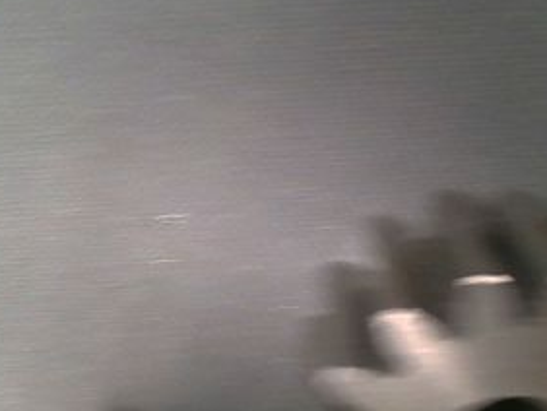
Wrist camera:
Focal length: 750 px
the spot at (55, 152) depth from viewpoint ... 9.1 centimeters.
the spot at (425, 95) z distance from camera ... 8.7 centimeters.
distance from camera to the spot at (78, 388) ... 10.1 centimeters.
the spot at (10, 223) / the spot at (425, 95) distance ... 5.2 centimeters.
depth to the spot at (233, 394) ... 10.1 centimeters.
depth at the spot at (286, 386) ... 10.0 centimeters.
